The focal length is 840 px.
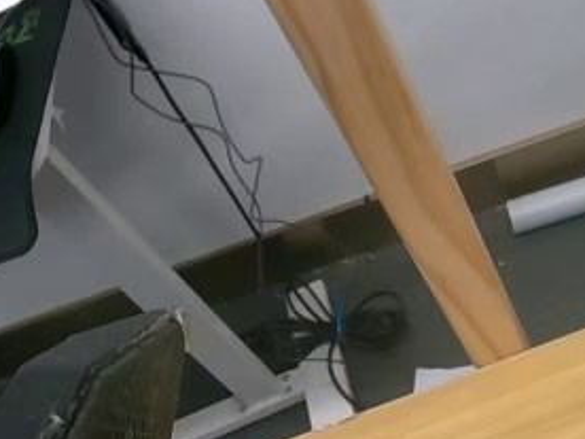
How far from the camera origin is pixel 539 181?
1.10m

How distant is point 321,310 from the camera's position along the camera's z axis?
3.917 feet

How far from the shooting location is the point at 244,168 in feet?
3.50

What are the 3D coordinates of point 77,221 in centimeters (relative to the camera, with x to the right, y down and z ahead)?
(-19.8, 0.3, 80.5)

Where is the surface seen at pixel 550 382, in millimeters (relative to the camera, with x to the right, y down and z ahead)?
(85, 54, 266)

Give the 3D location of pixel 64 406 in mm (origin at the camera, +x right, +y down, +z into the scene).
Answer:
(-19, 16, 74)

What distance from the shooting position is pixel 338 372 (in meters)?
1.13

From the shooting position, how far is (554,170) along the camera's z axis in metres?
1.09

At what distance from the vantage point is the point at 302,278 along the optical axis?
1.22m

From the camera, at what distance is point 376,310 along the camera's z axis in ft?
3.83

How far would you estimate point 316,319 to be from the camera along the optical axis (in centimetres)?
118.4

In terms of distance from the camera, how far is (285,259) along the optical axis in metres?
1.18
